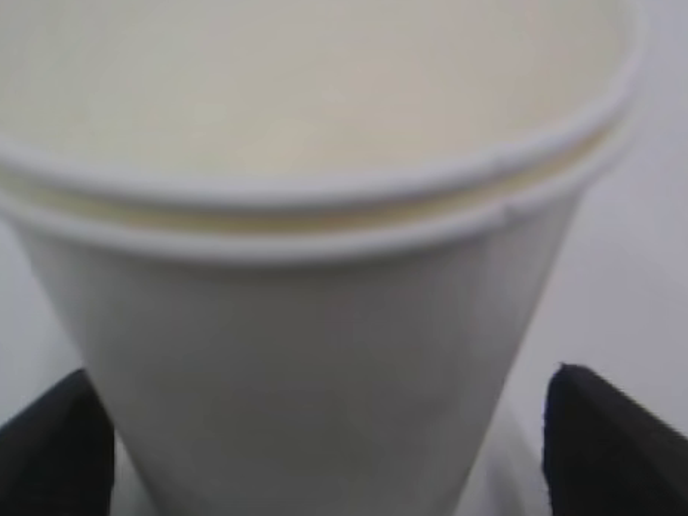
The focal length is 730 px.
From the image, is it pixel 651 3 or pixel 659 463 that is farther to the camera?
pixel 651 3

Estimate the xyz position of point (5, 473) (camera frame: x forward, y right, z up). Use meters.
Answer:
(0.080, -0.037, -0.024)

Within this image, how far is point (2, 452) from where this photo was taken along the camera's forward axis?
0.278 feet

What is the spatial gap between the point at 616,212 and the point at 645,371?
5.3cm

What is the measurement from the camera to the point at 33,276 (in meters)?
0.162

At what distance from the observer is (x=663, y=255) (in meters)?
0.176

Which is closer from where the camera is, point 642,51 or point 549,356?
point 549,356

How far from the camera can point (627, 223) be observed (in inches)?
7.27

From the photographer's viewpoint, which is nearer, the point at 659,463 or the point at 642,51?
the point at 659,463

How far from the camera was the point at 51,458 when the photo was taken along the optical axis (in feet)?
0.294

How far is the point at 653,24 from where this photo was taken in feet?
0.923

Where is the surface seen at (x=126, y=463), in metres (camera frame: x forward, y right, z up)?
(0.128, -0.038, -0.036)

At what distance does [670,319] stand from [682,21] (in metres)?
0.172

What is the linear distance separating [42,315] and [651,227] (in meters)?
0.144

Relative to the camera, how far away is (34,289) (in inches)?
6.28

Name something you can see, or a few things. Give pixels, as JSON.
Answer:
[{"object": "paper cup", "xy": [303, 283]}]

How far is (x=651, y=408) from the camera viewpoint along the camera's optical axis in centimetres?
14.1

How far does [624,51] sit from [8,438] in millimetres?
236
